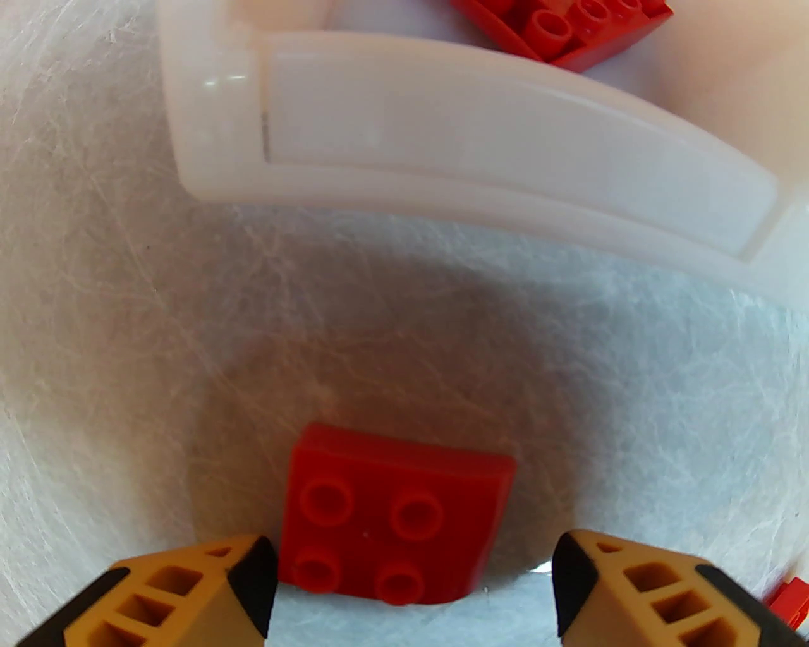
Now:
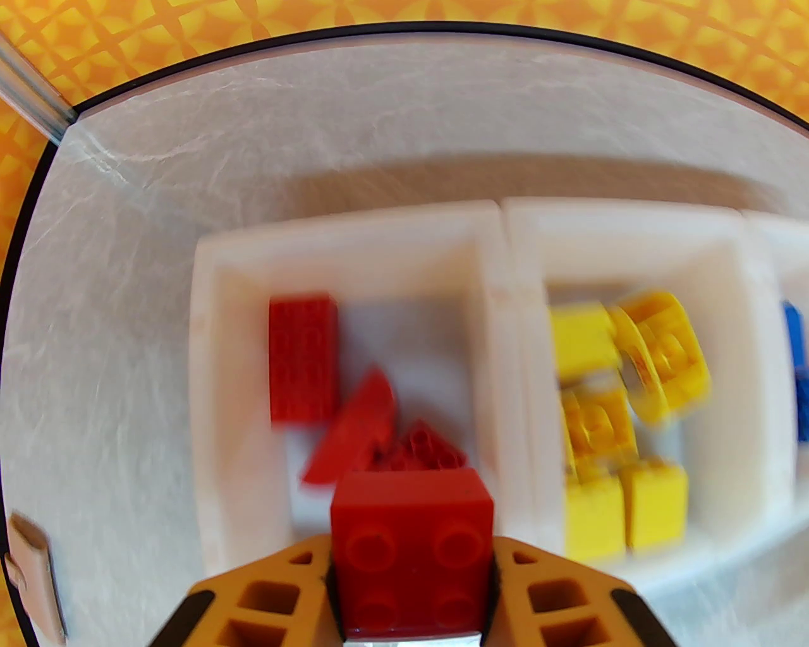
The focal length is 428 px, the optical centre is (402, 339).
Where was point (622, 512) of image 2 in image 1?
out of view
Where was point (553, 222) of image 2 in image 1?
out of view
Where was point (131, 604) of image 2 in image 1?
out of view
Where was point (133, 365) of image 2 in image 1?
out of view
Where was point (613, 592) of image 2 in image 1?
on the gripper
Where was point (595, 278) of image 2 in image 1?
out of view
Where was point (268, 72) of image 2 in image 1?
out of view
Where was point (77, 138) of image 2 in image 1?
out of view
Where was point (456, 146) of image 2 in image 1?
out of view
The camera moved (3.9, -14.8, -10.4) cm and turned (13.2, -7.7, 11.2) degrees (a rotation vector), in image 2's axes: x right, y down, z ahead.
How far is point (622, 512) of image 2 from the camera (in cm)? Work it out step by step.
Match in image 1: out of view, so can't triangulate
Estimated depth ≈ 16.3 cm
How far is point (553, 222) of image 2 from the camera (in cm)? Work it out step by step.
Match in image 1: out of view, so can't triangulate
Estimated depth ≈ 14.5 cm
